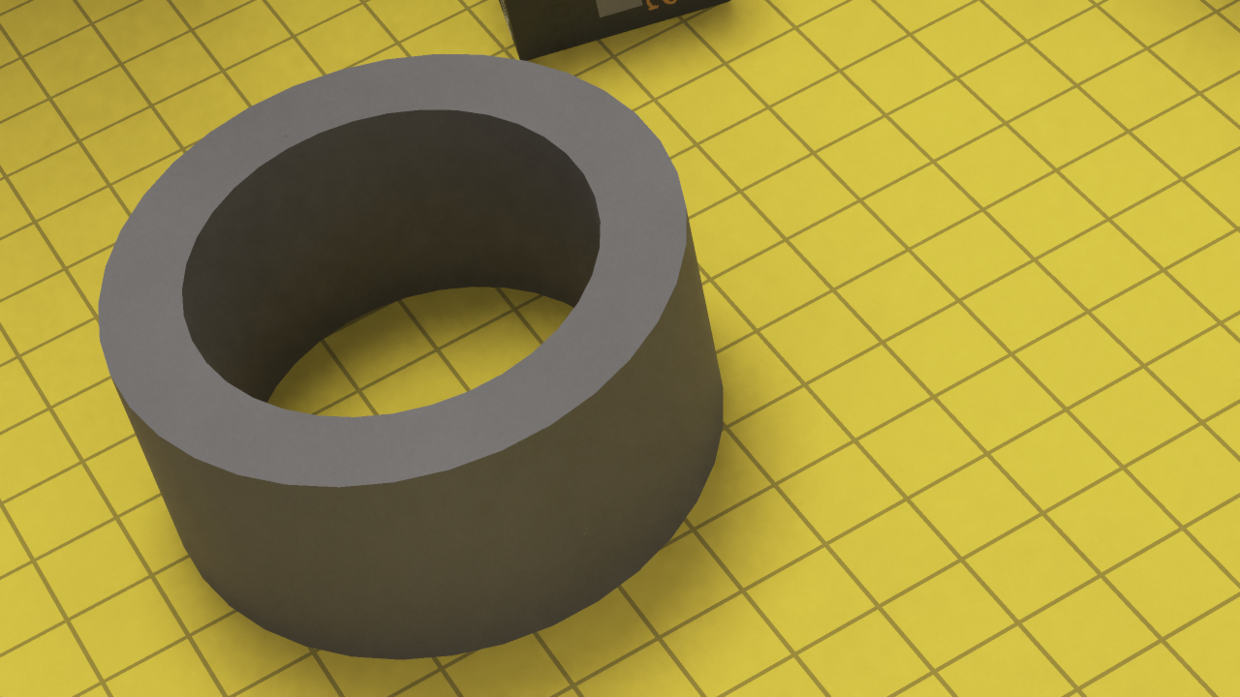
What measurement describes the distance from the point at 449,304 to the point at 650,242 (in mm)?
77

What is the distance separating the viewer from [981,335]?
0.554m

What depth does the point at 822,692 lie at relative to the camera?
504 millimetres

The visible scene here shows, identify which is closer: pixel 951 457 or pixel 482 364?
pixel 951 457

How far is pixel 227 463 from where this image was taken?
49.7cm

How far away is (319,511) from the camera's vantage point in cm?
49.5

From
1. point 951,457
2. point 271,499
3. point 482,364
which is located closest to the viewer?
point 271,499

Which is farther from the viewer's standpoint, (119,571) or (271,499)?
(119,571)

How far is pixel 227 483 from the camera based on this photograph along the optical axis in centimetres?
49.9

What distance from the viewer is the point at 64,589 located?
1.798 ft

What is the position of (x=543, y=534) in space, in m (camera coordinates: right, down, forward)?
(-0.013, 0.032, 0.507)

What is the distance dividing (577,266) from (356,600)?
87 mm

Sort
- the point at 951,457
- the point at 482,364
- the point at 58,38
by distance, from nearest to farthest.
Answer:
the point at 951,457 < the point at 482,364 < the point at 58,38

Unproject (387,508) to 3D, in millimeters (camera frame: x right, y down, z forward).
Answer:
(-39, 27, 493)

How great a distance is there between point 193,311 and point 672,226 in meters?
0.089

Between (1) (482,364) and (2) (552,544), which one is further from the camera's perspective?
(1) (482,364)

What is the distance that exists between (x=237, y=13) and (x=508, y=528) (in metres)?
0.197

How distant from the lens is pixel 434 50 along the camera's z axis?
63.5 cm

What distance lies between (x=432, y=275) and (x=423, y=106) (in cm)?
4.4

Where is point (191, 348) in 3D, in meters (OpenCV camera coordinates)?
(-0.075, 0.000, 0.517)

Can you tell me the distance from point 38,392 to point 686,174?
0.448 feet

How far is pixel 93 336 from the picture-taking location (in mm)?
592

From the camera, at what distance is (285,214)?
55.7 centimetres
